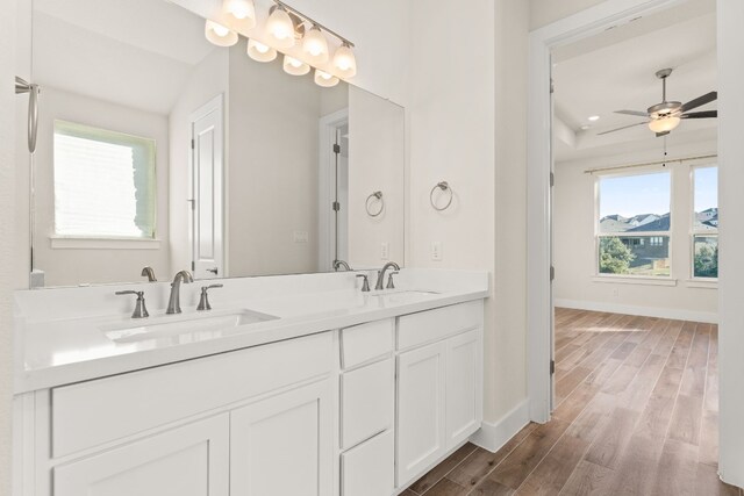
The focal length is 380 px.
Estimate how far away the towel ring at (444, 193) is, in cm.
222.3
